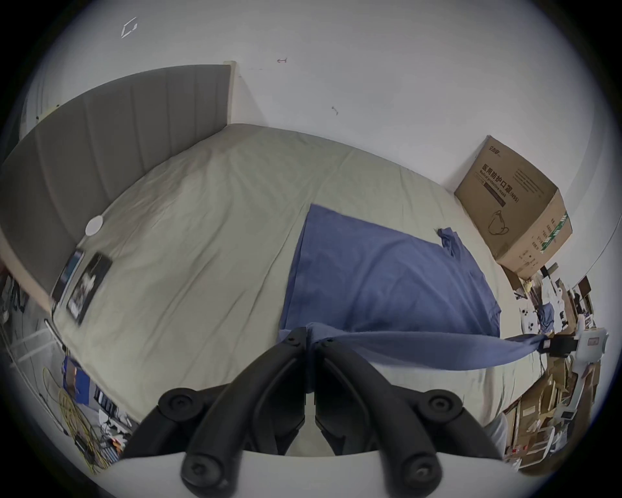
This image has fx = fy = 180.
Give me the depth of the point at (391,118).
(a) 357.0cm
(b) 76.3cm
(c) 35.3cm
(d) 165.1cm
(b) 76.3cm
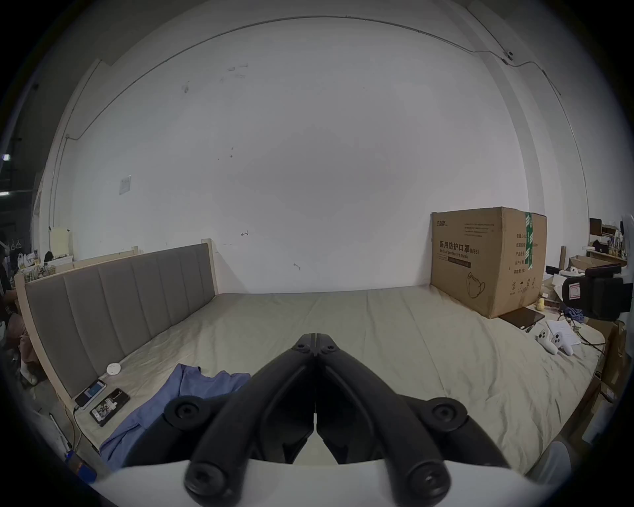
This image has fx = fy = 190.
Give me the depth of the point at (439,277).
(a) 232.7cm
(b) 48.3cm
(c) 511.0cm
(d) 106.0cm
(d) 106.0cm
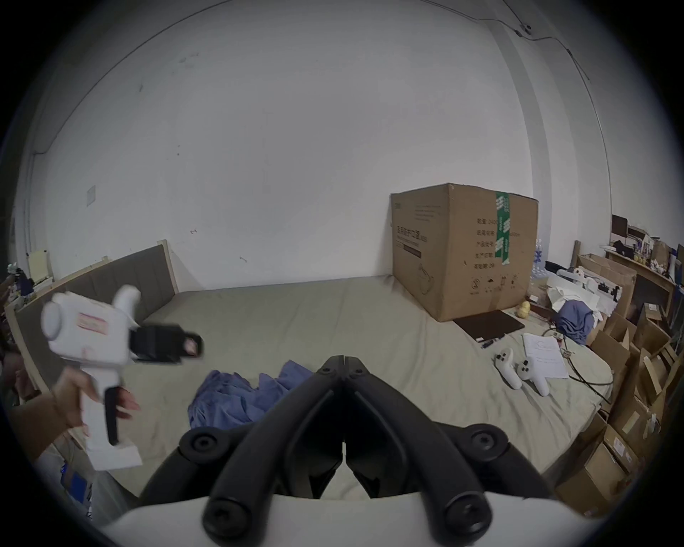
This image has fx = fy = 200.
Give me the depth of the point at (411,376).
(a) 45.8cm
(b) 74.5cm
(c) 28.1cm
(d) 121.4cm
(a) 45.8cm
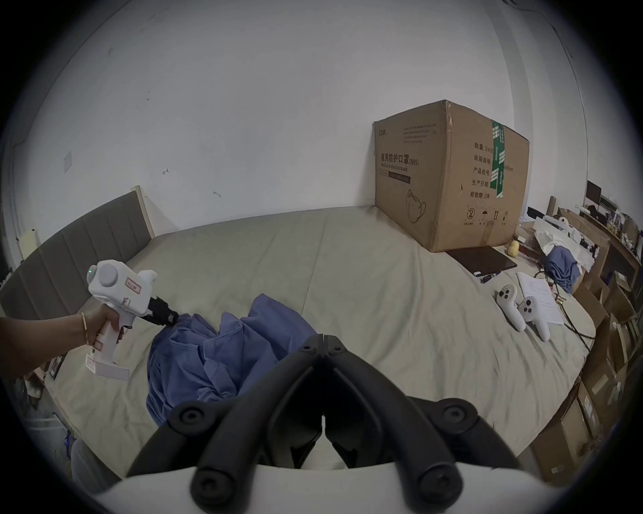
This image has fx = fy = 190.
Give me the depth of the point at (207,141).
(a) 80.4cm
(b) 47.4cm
(a) 80.4cm
